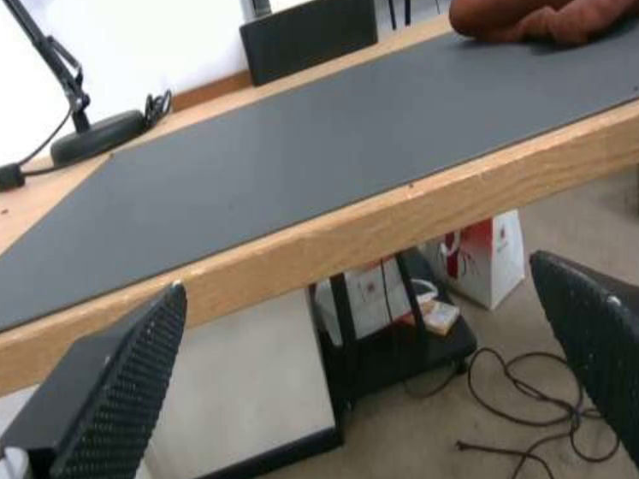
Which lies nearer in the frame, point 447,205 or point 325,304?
point 447,205

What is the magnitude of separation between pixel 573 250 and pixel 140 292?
1.613m

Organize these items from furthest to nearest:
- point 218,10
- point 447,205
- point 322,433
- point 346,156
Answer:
point 322,433 → point 218,10 → point 346,156 → point 447,205

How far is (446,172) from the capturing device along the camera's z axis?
25.2 centimetres

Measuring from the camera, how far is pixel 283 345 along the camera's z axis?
0.996 m

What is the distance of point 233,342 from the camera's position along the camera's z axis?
0.968m

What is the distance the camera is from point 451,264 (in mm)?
1418

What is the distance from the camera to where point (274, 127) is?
1.462ft

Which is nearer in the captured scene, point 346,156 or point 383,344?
point 346,156

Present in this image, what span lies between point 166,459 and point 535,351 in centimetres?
99.2

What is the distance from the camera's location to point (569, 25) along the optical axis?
36.2 cm

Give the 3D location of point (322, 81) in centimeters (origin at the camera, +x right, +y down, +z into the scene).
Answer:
(0.6, -16.5, 58.1)

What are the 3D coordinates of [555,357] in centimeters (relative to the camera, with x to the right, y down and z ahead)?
(62.3, 23.2, 108.5)

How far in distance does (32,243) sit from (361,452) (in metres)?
0.882

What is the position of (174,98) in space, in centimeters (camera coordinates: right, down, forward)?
(-30.5, -22.4, 88.4)

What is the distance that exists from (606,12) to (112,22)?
83.6cm

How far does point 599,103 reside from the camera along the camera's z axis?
26.7 centimetres

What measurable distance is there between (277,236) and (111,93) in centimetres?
79.3

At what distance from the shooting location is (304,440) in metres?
1.077

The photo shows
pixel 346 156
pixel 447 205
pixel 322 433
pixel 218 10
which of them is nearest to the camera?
pixel 447 205

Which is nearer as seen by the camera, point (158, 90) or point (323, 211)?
point (323, 211)

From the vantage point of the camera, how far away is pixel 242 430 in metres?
1.061

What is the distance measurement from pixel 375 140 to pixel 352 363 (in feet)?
3.030
